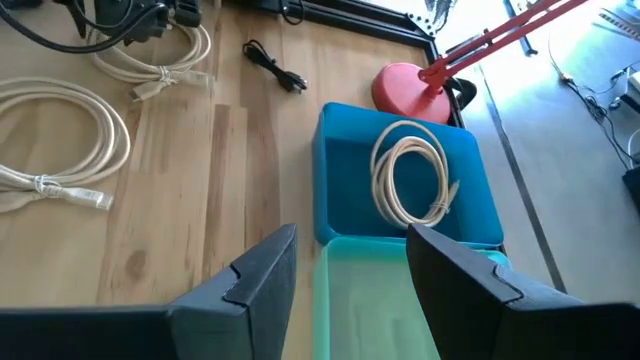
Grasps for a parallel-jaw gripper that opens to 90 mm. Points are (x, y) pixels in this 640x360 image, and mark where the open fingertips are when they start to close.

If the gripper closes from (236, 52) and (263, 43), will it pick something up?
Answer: No

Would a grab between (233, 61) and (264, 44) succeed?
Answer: No

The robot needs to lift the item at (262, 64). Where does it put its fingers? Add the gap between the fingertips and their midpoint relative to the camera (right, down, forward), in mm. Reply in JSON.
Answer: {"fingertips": [[262, 78], [285, 67]], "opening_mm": 50, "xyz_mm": [-80, -170, 504]}

